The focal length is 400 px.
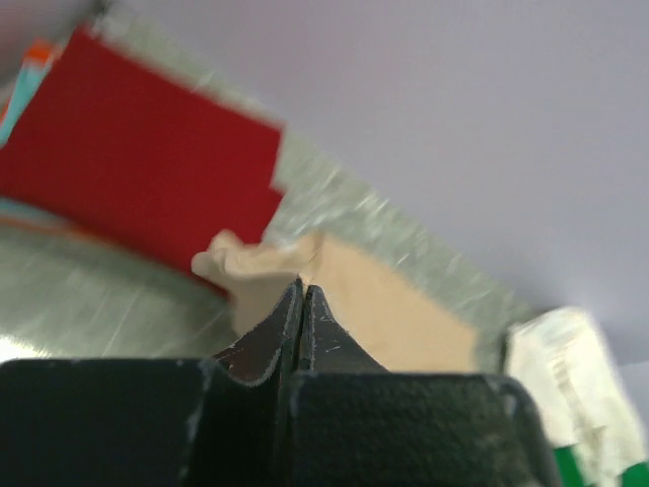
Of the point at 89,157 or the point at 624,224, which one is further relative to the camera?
the point at 624,224

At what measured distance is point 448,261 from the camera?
27.71 inches

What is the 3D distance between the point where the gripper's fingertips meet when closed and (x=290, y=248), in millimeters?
365

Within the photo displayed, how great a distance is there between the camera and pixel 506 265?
72.7 centimetres

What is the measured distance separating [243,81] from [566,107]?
424 millimetres

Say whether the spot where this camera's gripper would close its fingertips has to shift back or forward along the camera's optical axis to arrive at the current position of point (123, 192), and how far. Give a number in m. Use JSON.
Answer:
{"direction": "forward", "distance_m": 0.199}

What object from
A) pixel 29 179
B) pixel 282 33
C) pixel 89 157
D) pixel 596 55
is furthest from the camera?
pixel 282 33

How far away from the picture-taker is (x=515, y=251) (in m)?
0.693

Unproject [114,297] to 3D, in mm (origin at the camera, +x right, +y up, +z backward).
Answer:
(-203, -50, -383)

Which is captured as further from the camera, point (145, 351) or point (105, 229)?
point (145, 351)

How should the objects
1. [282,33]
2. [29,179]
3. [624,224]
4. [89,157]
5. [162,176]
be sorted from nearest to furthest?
[29,179] < [89,157] < [162,176] < [282,33] < [624,224]

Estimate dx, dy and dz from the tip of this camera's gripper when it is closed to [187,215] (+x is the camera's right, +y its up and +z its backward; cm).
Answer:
(-12.5, 4.7, -23.2)

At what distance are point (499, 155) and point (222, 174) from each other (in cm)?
38.1

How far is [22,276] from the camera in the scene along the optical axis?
1.143ft

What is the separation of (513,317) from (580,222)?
0.227 m

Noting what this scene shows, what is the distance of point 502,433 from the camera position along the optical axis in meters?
0.030

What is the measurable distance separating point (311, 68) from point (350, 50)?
0.060m

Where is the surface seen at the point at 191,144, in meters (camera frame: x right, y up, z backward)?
(-0.137, 0.105, -0.411)

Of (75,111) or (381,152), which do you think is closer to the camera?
(75,111)

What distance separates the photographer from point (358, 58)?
1.633 feet

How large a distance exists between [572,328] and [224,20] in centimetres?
76.8

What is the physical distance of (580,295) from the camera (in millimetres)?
740

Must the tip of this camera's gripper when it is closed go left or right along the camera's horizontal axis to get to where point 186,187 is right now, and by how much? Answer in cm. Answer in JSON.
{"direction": "left", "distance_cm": 12.9}

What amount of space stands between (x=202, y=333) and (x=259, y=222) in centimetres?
13.3

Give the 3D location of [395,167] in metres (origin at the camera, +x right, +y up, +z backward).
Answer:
(0.113, 0.122, -0.618)

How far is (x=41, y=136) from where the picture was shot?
0.328 metres

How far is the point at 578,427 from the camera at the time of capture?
63.2 cm
